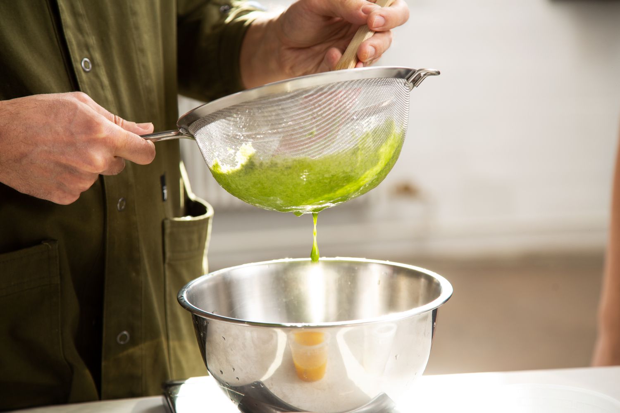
how far is the bowl rim at (331, 323) from pixel (98, 217) in real life
Answer in inches. No need to be exact. Digits only. -> 13
How far is the bowl rim at (331, 323) from where the picture was taken? Answer in inches. No need to be exact. Digits only. -> 27
Find the depth of the fine mesh strainer at (305, 136). Answer in inches. No need to be exact. Digits only. -> 32
